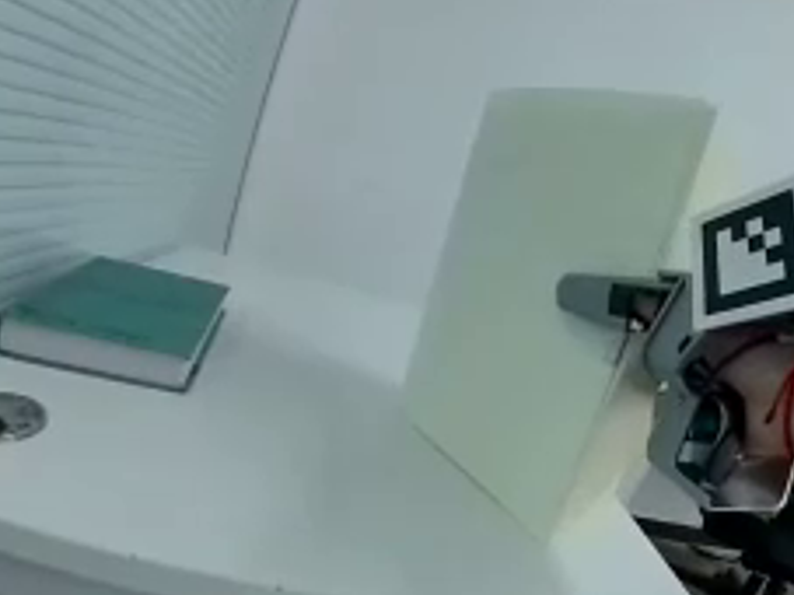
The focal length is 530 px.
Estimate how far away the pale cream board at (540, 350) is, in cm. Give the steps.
True span ~ 31.1 cm
Endpoints: (500, 498), (611, 96)
Apparent span = sqrt((611 - 500)**2 + (498 - 96)**2) = 417 px
Depth = focal length * true span / apparent span = 530 * 31.1 / 417 = 39.5 cm
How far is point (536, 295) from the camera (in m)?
0.39
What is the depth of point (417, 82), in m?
1.30
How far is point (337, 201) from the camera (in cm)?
134.2
